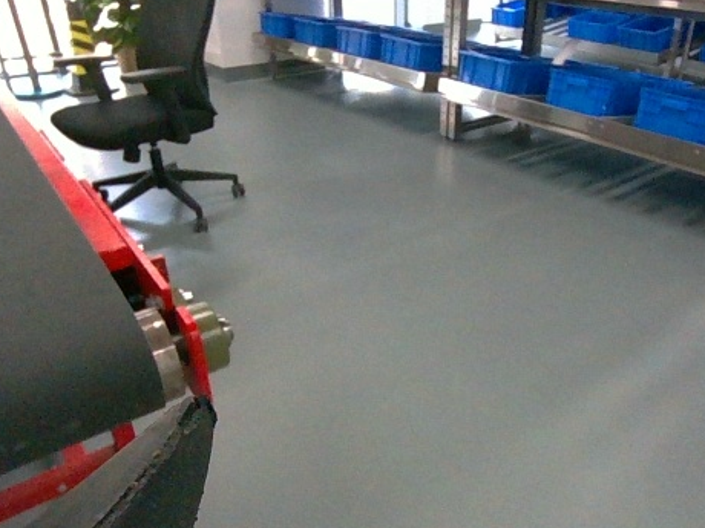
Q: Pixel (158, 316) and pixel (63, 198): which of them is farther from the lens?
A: The more distant is pixel (63, 198).
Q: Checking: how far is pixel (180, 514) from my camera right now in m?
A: Around 0.090 meters.
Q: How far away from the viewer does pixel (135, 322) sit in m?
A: Somewhere near 0.533 meters.
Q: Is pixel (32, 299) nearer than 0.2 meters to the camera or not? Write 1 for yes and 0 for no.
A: 0
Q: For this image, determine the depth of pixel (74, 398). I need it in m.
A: Somewhere near 0.490 meters.
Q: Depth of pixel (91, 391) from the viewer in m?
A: It's about 0.496 meters away.
